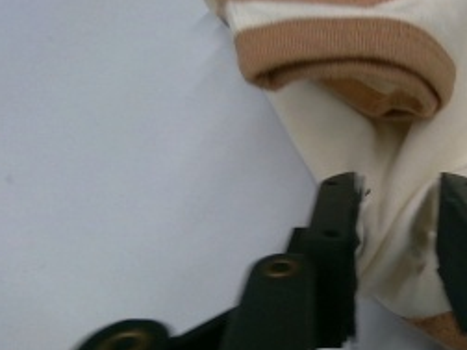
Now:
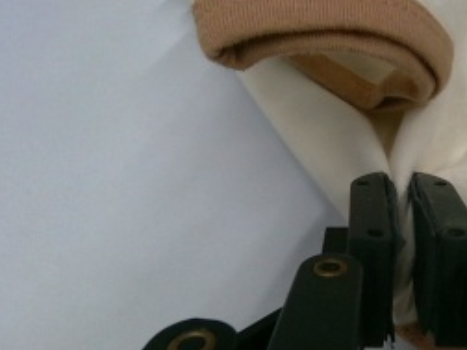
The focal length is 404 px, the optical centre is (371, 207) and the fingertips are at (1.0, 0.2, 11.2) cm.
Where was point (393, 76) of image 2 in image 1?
[401, 92]
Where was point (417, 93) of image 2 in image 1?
[422, 108]
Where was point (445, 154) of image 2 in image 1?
[454, 157]
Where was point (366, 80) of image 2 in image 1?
[374, 89]
